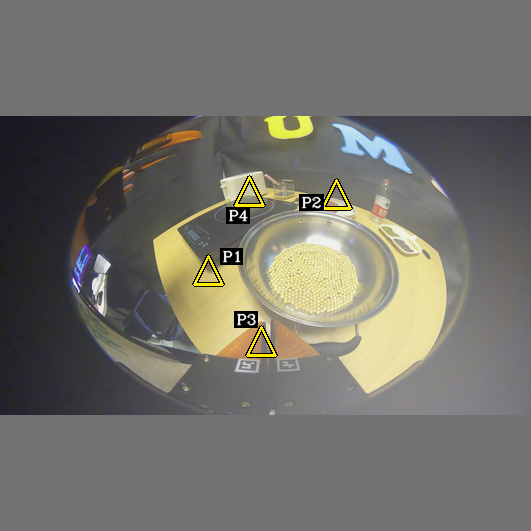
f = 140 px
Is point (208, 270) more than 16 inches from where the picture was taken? No
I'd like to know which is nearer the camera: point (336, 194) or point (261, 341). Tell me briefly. Point (261, 341) is closest.
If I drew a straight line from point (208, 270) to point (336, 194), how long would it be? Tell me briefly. 26.5 inches or so.
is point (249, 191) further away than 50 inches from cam No
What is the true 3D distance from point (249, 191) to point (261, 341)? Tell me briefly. It comes to 25.6 inches.
